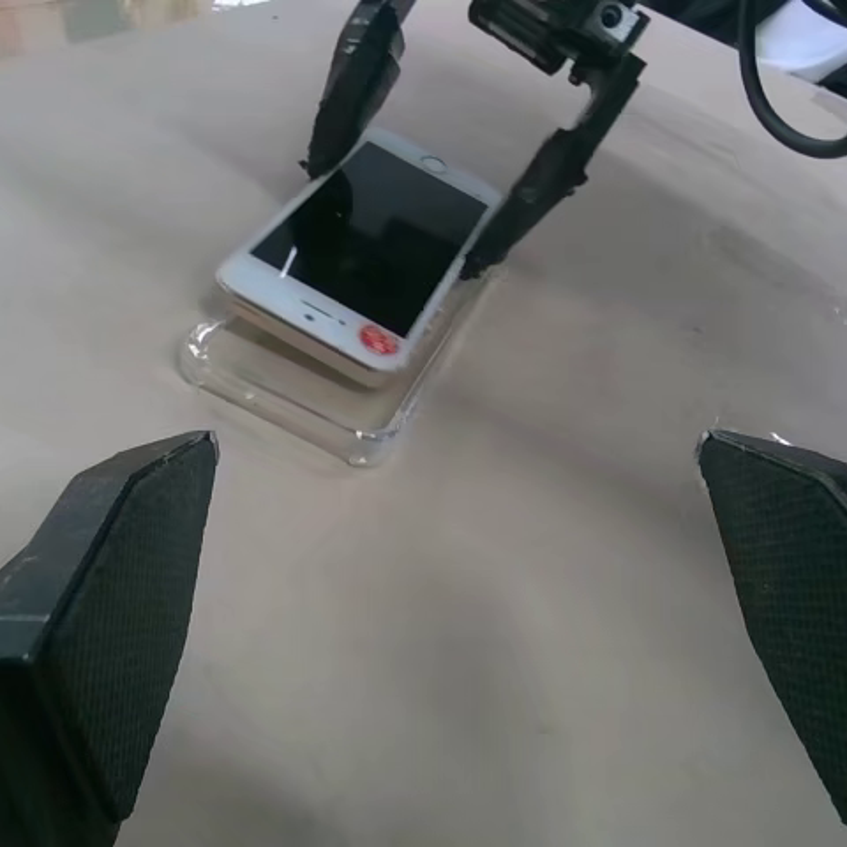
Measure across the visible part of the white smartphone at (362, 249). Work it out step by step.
Real span ~ 5.6 cm
Endpoints: (286, 207), (445, 295)
Span in the image = sqrt((445 - 286)**2 + (295 - 207)**2) = 182 px
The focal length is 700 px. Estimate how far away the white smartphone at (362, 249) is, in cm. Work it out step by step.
Depth = focal length * real span / span in the image = 700 * 5.6 / 182 = 21.5 cm
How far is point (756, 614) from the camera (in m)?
0.09
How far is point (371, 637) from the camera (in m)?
0.14
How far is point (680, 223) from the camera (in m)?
0.31
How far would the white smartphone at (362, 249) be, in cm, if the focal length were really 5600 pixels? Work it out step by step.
Depth = focal length * real span / span in the image = 5600 * 5.6 / 182 = 172.3 cm
